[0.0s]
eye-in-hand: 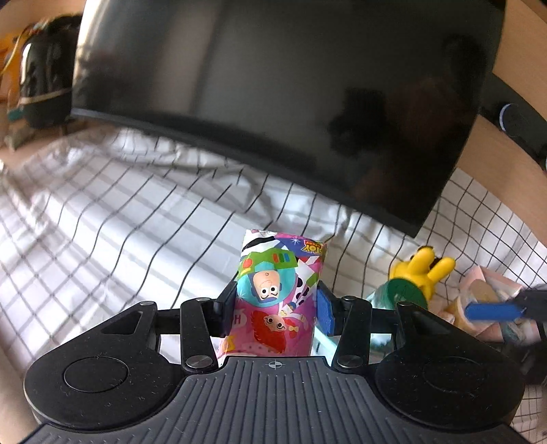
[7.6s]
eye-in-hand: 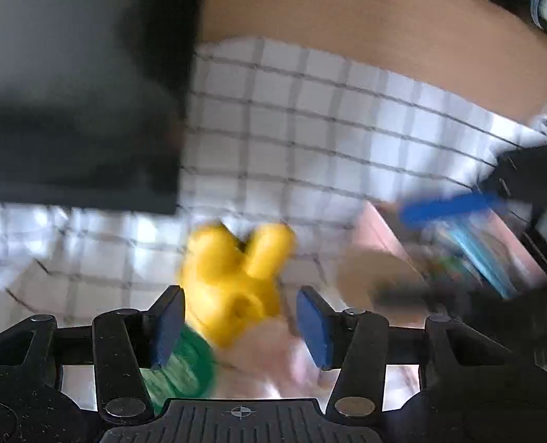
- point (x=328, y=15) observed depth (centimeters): 37.0
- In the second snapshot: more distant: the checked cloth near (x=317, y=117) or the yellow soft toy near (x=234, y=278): checked cloth
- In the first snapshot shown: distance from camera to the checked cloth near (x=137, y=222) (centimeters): 29.4
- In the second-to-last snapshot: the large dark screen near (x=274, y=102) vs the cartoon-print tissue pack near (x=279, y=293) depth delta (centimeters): 17.9
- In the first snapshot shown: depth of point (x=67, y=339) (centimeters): 19.6
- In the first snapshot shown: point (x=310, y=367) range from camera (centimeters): 6.1
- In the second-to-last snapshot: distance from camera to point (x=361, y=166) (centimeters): 30.8
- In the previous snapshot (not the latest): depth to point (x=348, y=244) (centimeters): 37.9
